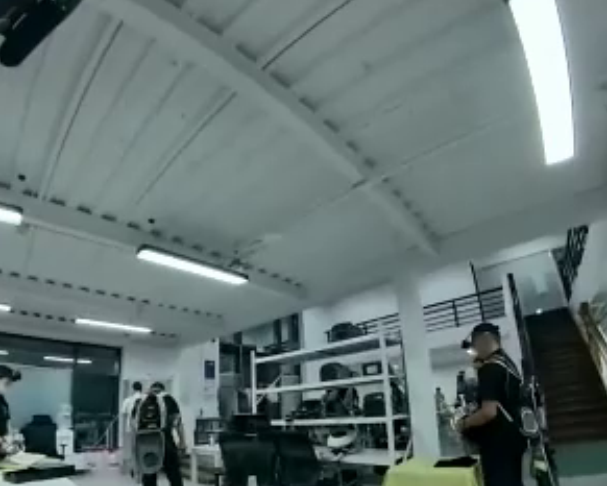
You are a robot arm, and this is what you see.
the surface at (322, 468) z-depth (feet)	7.7
lens-to-surface at (368, 480) distance (feet)	8.8
lens-to-surface at (411, 138) distance (feet)	7.8
range to the surface at (71, 422) (feet)	13.6
the surface at (493, 353) z distance from camera (feet)	6.0
